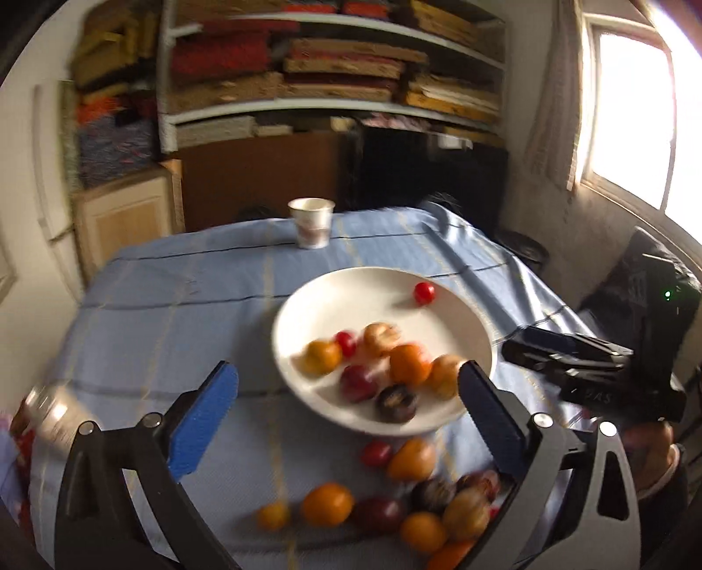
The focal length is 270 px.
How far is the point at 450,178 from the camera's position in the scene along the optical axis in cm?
128.9

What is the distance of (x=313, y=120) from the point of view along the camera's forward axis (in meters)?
1.152

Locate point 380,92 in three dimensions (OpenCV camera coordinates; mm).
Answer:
(159, -958, 1054)

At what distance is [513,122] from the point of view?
119.4 centimetres

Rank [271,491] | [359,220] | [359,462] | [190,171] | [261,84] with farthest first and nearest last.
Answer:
1. [190,171]
2. [261,84]
3. [359,220]
4. [359,462]
5. [271,491]

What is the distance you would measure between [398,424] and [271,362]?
15.6 cm

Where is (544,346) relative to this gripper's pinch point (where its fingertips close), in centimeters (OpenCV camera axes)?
(12.7, 0.2, 0.7)

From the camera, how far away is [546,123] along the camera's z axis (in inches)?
37.92

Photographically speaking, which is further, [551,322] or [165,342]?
[551,322]

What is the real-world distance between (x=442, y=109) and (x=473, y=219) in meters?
0.664

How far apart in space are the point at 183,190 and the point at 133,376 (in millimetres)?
1108

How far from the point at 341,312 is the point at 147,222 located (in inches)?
46.07

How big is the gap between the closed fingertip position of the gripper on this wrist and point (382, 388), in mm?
153

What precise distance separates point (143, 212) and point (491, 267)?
136.6 cm

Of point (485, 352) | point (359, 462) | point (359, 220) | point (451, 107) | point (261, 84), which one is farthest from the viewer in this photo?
point (451, 107)

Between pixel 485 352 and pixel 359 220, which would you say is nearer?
pixel 485 352

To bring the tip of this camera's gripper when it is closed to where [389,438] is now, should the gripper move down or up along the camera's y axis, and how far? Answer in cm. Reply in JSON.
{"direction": "down", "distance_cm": 10.5}

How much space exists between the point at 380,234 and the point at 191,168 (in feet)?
3.323

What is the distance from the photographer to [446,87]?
3.501 feet

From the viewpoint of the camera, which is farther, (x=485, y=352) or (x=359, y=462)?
(x=485, y=352)

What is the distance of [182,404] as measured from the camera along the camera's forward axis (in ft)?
0.237

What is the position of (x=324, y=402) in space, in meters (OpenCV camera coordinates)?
(-0.020, 0.100, 0.223)

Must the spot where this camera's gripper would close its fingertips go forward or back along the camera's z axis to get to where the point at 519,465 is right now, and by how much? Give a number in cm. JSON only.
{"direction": "back", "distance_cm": 7.5}

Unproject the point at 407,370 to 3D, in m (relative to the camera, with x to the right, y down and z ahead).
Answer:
(0.057, 0.077, 0.247)

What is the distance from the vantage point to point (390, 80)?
109.1 cm

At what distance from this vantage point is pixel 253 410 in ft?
0.792

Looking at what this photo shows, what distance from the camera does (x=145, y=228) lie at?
989 millimetres
